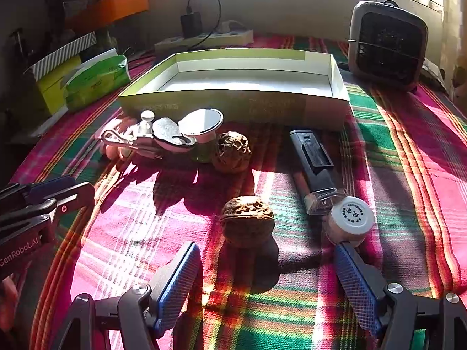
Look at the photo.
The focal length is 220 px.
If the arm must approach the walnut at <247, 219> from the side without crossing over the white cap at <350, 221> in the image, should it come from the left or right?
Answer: left
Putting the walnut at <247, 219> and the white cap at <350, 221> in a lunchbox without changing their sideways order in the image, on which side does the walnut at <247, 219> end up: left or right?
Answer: left
